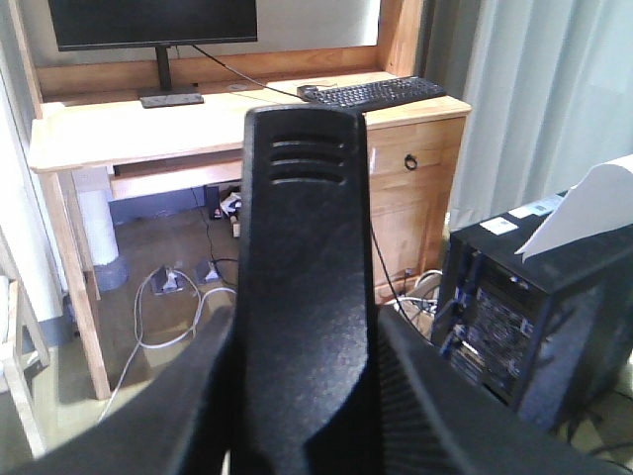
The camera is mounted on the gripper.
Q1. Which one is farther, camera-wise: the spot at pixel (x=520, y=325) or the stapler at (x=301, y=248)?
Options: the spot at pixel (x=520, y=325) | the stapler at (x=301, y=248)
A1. the spot at pixel (x=520, y=325)

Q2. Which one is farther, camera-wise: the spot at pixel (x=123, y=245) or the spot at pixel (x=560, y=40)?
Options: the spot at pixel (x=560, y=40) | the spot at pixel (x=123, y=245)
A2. the spot at pixel (x=123, y=245)

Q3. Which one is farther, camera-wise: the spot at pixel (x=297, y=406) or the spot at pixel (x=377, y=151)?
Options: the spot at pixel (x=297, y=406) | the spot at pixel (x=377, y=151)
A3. the spot at pixel (x=377, y=151)

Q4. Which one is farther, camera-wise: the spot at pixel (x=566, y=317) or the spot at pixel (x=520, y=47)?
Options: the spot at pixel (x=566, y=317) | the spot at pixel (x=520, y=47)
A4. the spot at pixel (x=520, y=47)

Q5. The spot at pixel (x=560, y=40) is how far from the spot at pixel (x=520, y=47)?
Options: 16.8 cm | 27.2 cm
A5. 16.8 cm

